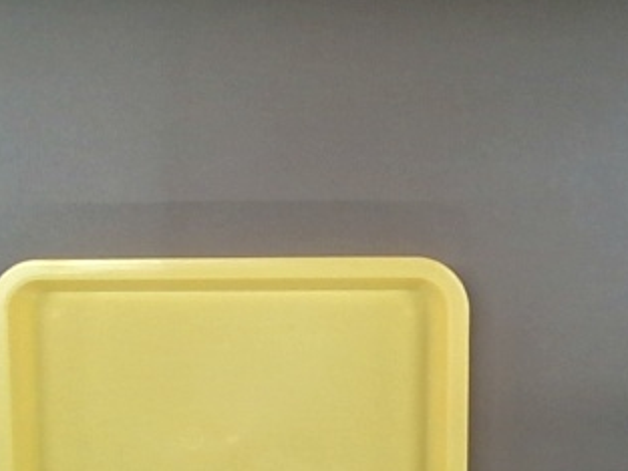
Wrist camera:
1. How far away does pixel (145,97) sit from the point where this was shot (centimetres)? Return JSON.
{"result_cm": 57}
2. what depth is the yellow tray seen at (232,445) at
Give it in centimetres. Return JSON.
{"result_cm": 56}
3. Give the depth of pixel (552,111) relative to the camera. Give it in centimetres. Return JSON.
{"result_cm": 57}
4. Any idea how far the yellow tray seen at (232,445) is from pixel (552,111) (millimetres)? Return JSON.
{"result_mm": 335}
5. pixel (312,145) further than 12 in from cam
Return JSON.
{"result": true}
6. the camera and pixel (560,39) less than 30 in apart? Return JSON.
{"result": true}
